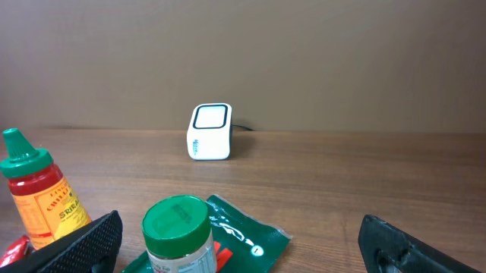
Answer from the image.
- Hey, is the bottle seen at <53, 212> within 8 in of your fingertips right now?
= no
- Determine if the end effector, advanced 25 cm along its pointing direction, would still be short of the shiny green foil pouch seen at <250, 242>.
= no
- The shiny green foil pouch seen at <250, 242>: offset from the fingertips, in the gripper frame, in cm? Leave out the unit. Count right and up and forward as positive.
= [1.2, -17.3, 14.8]
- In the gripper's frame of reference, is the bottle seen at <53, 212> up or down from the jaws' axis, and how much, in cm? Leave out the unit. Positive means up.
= -10.9
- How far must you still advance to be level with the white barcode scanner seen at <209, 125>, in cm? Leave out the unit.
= 41.3
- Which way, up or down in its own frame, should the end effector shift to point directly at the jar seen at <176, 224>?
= down
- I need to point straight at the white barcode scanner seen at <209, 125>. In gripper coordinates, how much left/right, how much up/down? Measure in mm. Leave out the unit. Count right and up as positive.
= [-68, -127]
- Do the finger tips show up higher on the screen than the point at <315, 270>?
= yes
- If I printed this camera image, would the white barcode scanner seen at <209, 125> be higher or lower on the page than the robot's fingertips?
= higher
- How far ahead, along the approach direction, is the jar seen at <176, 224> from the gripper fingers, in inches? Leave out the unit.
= 4.1
